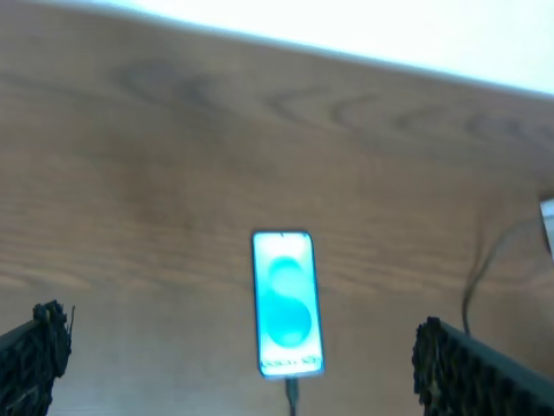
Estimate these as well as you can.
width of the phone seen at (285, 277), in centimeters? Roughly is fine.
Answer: roughly 8 centimeters
